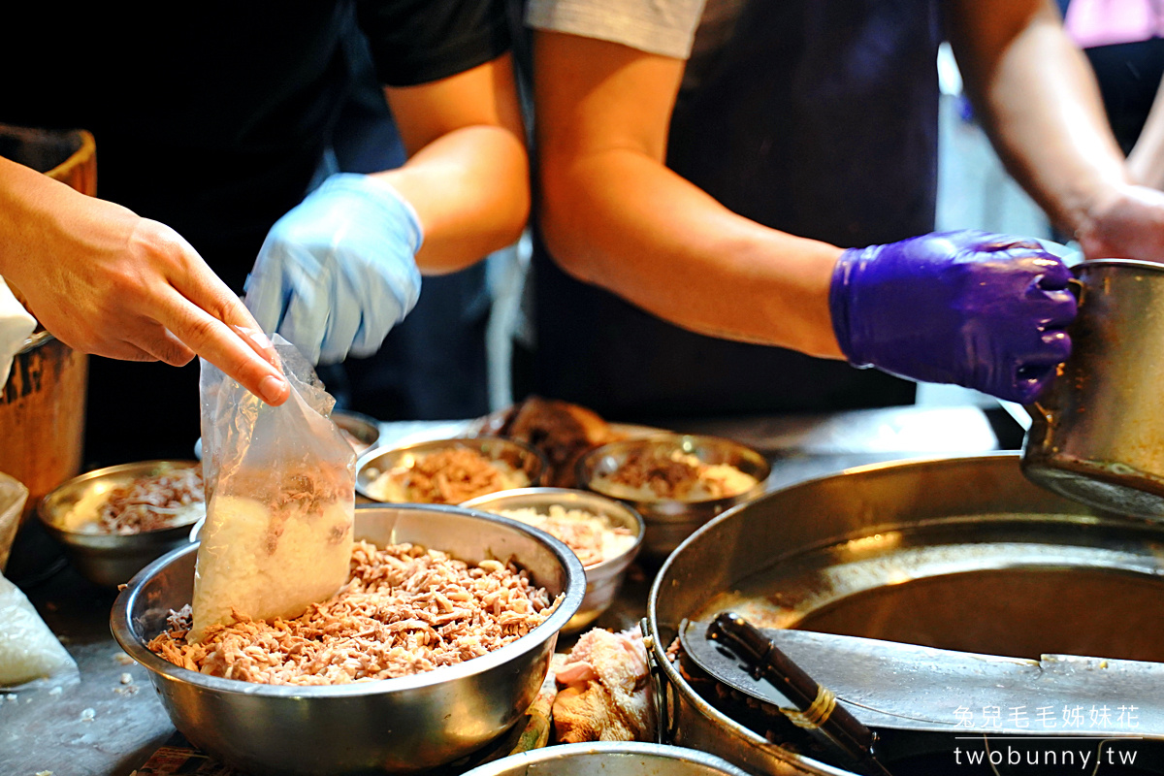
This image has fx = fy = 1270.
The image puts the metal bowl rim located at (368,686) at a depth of 67.4 centimetres.
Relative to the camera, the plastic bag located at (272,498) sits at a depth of 78.4 centimetres.
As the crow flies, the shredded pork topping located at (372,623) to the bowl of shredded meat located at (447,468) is 32.9 centimetres.
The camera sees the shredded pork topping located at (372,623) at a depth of 77.4 centimetres.
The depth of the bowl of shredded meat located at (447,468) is 109.5 centimetres.
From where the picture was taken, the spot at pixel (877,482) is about 95.4 centimetres away.
